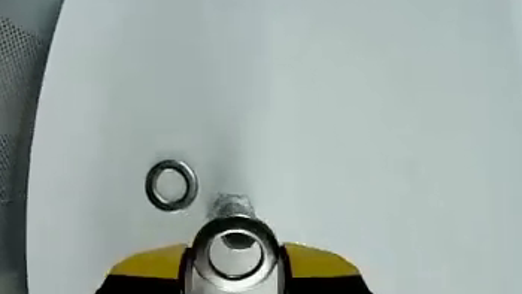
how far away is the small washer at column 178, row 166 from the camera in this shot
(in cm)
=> Close to 21.0 cm.
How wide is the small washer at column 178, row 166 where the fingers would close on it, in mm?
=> 36 mm wide.
